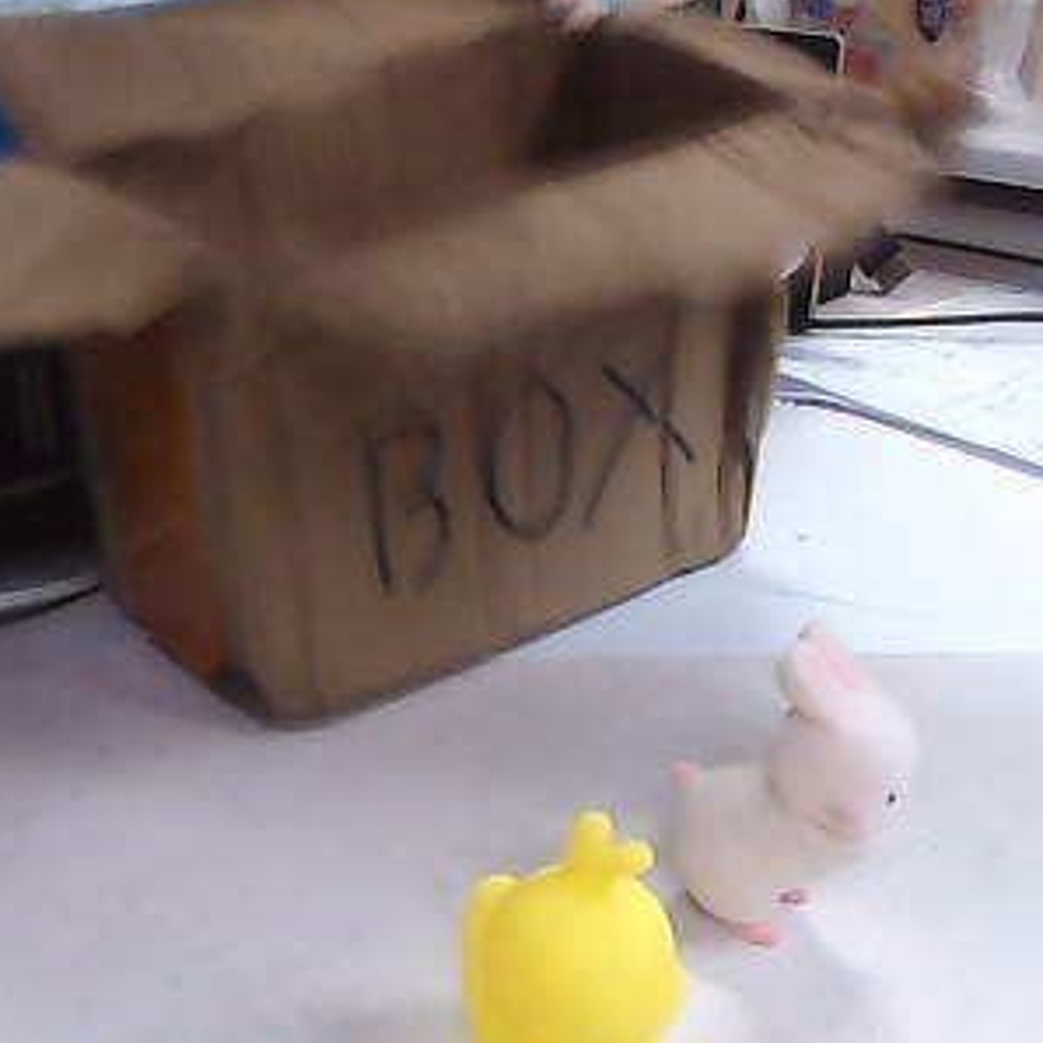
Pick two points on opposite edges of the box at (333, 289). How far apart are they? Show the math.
Physical size ≈ 24.0 cm
Endpoints: (25, 142), (751, 490)
Size in pixels = √((751 − 25)² + (490 − 142)²) = 805 px
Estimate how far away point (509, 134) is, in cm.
51.2
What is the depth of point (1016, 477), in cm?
55.9
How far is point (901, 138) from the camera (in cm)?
41.6
